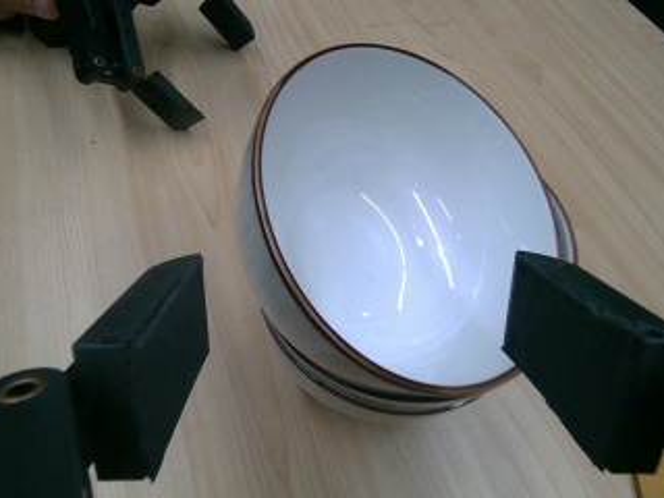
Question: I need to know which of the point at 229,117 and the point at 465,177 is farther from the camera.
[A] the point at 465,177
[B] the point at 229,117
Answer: B

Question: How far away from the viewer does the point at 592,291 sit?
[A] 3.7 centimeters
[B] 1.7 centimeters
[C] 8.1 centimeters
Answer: C

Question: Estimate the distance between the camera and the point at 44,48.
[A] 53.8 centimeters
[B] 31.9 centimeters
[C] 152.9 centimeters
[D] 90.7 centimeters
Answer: B

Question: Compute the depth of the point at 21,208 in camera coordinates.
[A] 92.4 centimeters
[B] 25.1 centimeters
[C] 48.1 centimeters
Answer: B

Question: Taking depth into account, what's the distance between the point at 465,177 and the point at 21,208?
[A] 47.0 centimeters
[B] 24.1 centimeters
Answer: B

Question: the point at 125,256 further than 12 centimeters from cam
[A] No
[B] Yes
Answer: B

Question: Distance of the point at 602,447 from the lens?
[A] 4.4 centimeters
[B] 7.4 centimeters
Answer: B

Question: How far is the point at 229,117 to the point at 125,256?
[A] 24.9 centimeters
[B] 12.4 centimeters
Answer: B

